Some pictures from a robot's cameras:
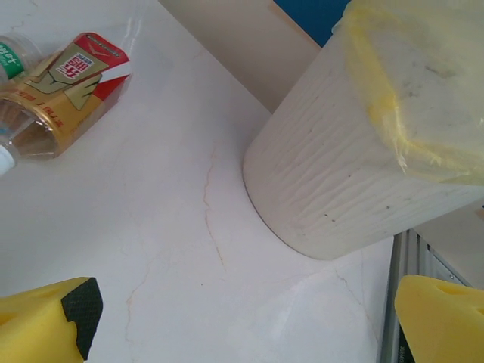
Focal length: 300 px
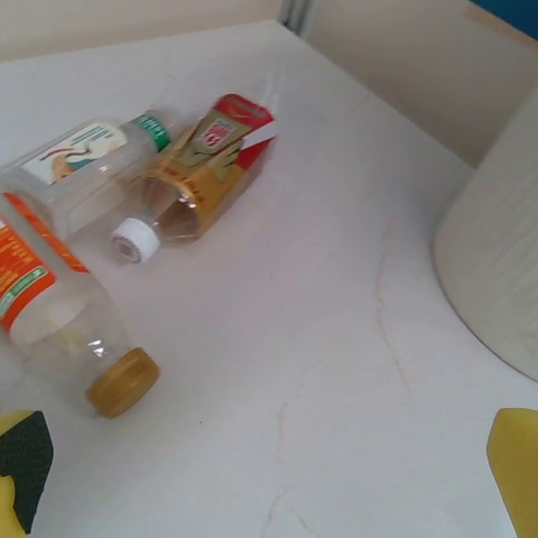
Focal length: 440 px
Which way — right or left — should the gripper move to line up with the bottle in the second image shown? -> left
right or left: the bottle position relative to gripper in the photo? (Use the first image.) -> left
